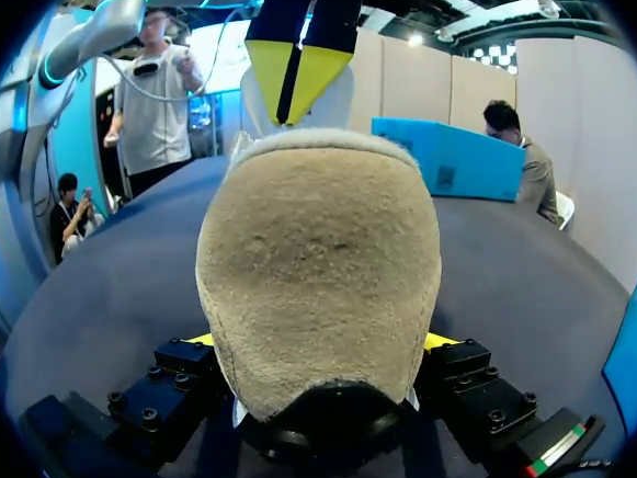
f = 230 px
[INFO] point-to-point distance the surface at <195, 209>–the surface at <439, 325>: 14 inches
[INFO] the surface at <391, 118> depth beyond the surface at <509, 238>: 10 inches
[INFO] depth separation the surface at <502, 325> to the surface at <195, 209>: 8 inches
